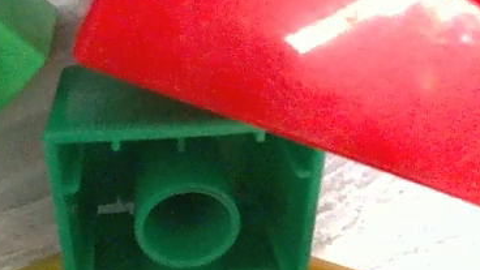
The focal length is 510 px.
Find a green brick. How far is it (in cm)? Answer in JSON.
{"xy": [188, 206], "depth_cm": 7.2}
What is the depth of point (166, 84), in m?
0.045
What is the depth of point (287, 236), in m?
0.067
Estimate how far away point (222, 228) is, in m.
0.065
